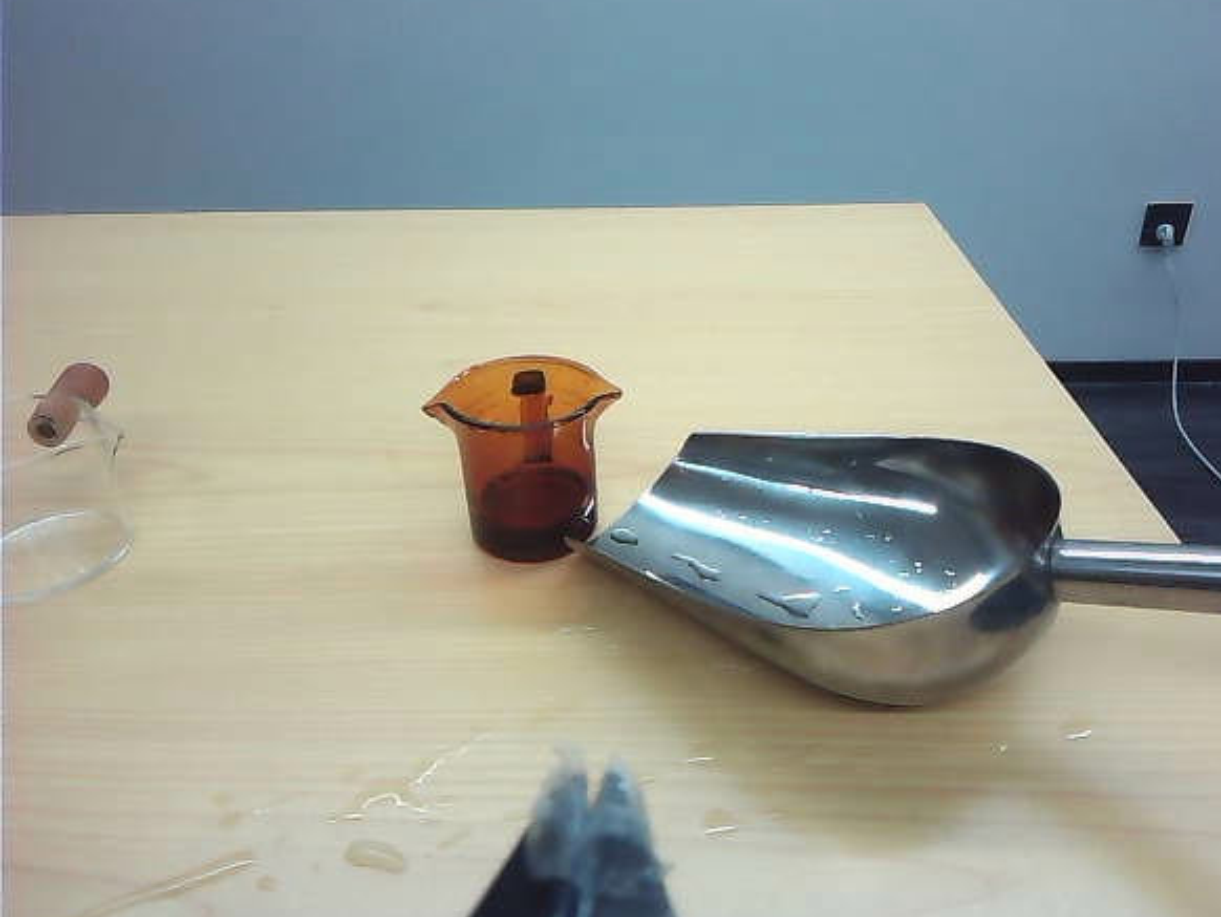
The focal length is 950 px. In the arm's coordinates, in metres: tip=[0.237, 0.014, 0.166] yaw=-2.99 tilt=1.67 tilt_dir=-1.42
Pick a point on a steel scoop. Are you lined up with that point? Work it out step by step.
Steel scoop: pixel (861, 559)
Going straight down, the gripper lands: below the picture
Gap right in the picture: about 0.063 m
Gap up in the picture: about 0.207 m
Picture right, in the arm's axes = (cos(yaw), sin(yaw)) = (cos(-2.99), sin(-2.99)) = (-0.989, -0.151)
Picture up, in the arm's axes = (-sin(yaw), cos(yaw)) = (0.151, -0.989)
Move = gap right * picture right + gap up * picture up = 0.063 * (-0.989, -0.151) + 0.207 * (0.151, -0.989) = (-0.031, -0.214) m
Goal = tip + move = (0.237, 0.014) + (-0.031, -0.214) = (0.206, -0.200) m
Length of the move = sqrt((-0.031)^2 + (-0.214)^2) = 0.216 m
Lined up (within 0.02 m)? 0.216 >= 0.02, so no
